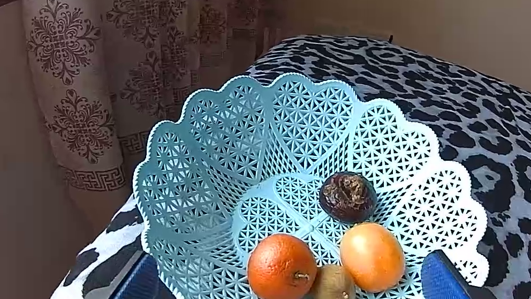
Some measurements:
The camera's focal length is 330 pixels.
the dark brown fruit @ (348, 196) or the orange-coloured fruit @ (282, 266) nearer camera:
the orange-coloured fruit
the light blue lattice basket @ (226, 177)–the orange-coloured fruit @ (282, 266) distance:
9.4 cm
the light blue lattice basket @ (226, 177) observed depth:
23.6 cm
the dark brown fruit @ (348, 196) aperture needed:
3.9 cm
